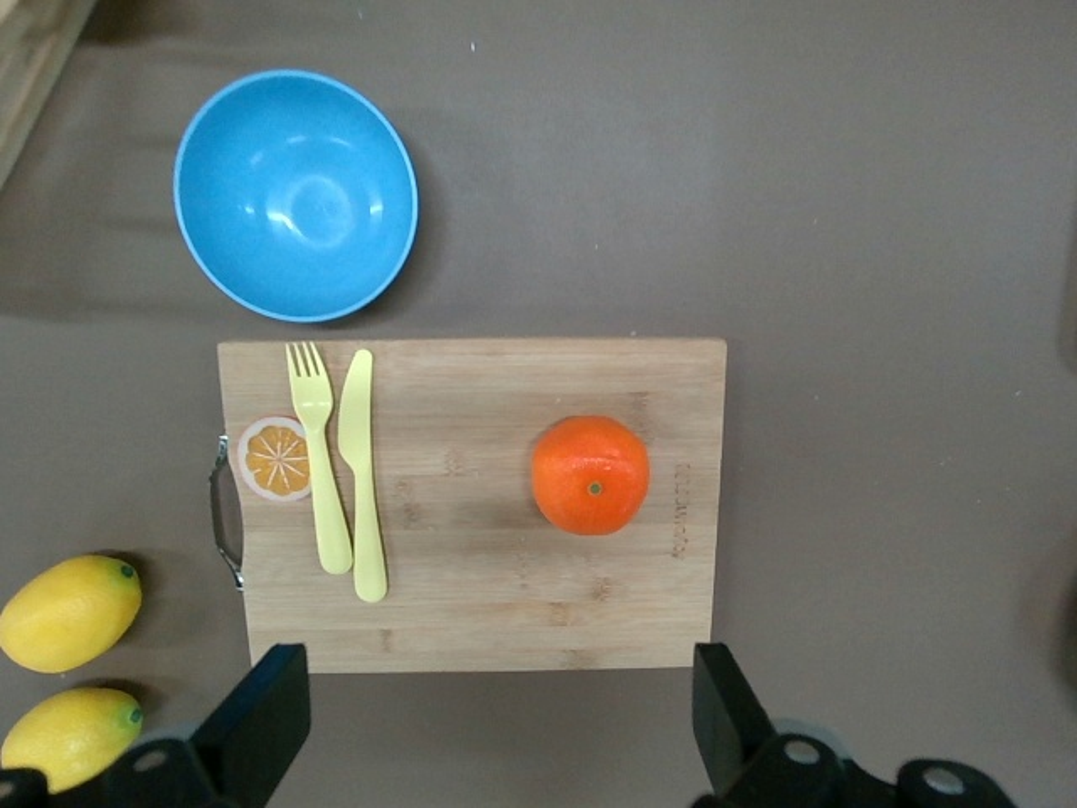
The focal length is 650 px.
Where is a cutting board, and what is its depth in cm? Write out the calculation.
Position in the image: (495, 590)
Edge pixels: (241, 505), (717, 505)
Span in the image = 717 - 241 = 476 px
Real span ≈ 32.4 cm
Distance from the camera = focal length × real span / span in the image = 650 × 32.4 / 476 = 44.2 cm
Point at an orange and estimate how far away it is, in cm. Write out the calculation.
Position in the image: (589, 462)
Edge pixels: (590, 416), (590, 534)
Span in the image = 534 - 416 = 118 px
Real span ≈ 7.1 cm
Distance from the camera = focal length × real span / span in the image = 650 × 7.1 / 118 = 39.1 cm
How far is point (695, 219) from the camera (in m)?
0.423
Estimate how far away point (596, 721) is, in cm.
49.4
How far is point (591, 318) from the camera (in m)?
0.434
